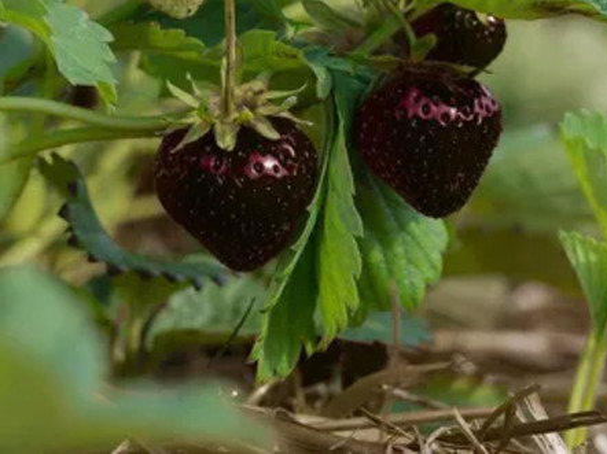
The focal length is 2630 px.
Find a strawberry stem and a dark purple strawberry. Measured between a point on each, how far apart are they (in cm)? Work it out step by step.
Strawberry stem: pixel (230, 43), depth ~ 49.2 cm
Dark purple strawberry: pixel (239, 191), depth ~ 50.1 cm
Offset in the image plane ~ 2.8 cm
Depth offset = 50.1 - 49.2 = 0.9 cm
Distance = sqrt(offset in the image plane**2 + depth offset**2) = sqrt(2.8**2 + 0.9**2) = 2.9 cm
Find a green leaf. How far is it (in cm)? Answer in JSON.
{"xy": [315, 257], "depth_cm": 51.6}
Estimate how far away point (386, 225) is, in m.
0.55
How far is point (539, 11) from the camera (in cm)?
49.7
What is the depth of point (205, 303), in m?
0.63
